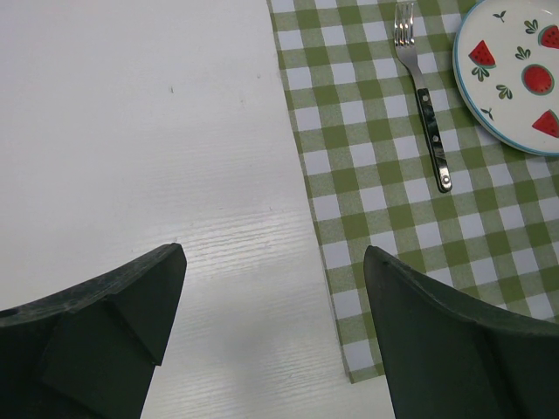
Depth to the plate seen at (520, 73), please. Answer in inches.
It's 15.4in away.

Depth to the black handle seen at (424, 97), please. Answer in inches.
It's 14.5in away.

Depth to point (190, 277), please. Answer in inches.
It's 12.4in away.

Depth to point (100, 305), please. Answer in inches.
It's 3.3in away.

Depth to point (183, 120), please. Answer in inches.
It's 13.5in away.

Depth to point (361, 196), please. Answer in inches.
It's 13.8in away.

